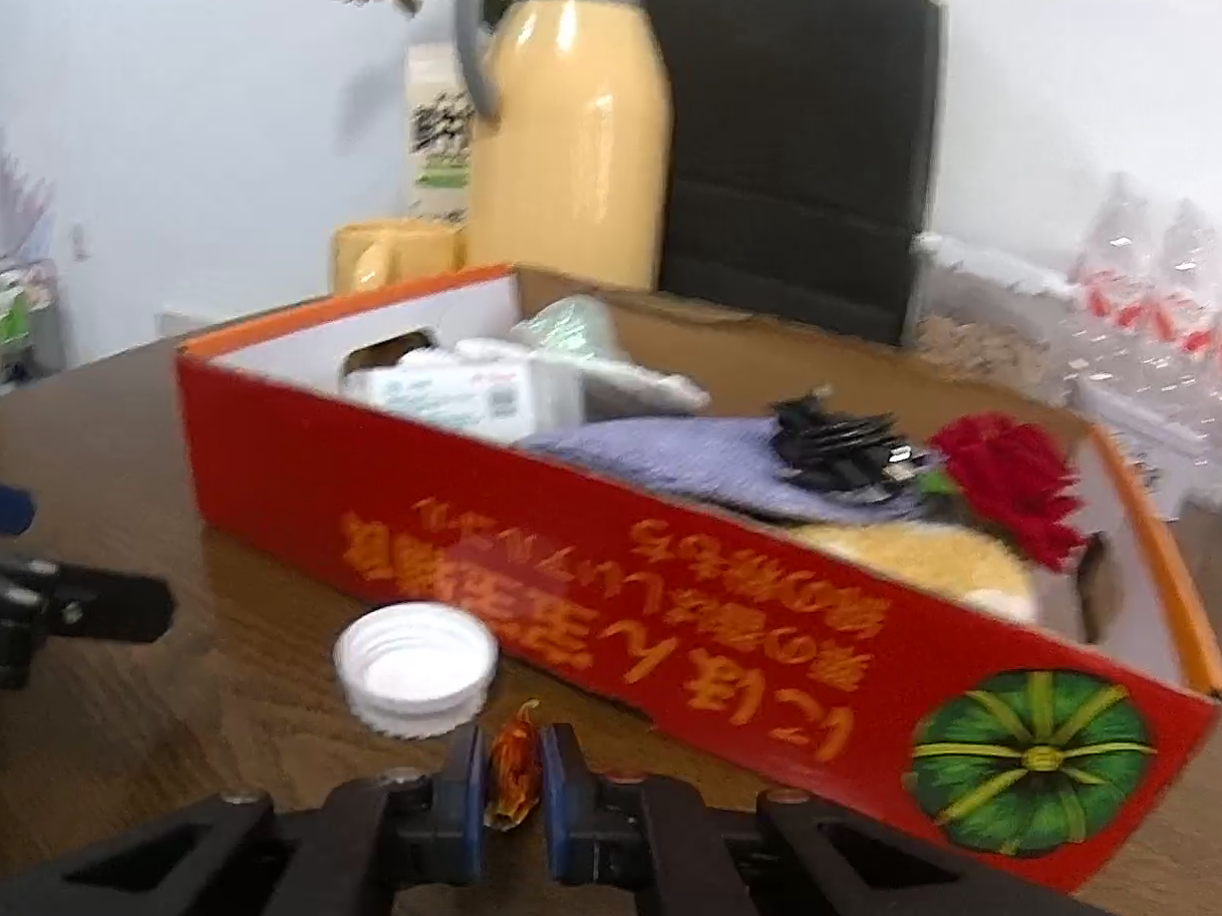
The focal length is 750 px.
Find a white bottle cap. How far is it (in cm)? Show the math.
Location: (412, 664)
Opposite edges: (337, 670), (494, 670)
Size in the image = 494 - 337 = 157 px
True size ≈ 4.1 cm
Distance = focal length * true size / size in the image = 750 * 4.1 / 157 = 19.6 cm
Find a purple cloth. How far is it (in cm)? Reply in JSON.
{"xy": [719, 461], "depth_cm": 21.1}
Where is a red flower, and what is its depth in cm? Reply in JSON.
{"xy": [1014, 479], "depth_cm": 17.7}
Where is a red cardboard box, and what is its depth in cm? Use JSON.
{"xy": [1020, 745], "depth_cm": 13.6}
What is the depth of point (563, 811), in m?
0.096
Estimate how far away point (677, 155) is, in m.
0.515
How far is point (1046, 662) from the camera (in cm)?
12.6
